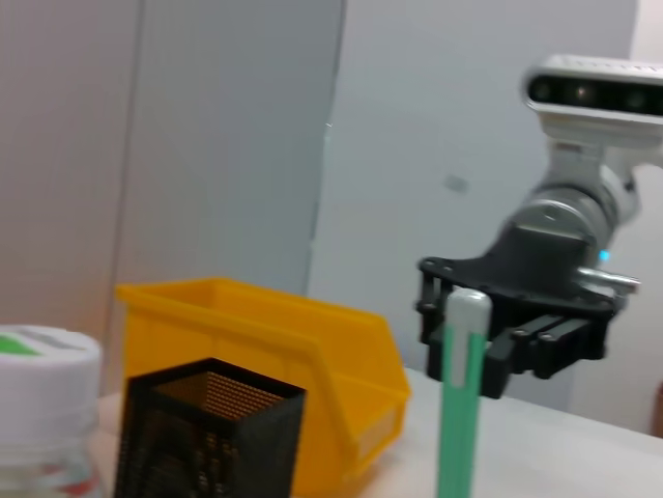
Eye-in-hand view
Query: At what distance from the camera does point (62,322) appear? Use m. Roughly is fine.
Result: roughly 0.55 m
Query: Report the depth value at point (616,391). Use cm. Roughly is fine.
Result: roughly 261 cm
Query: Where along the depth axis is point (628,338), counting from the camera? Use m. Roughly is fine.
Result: roughly 2.59 m
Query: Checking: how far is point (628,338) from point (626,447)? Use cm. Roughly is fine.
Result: roughly 210 cm
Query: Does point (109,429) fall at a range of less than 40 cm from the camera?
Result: no
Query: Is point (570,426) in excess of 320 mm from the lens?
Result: yes
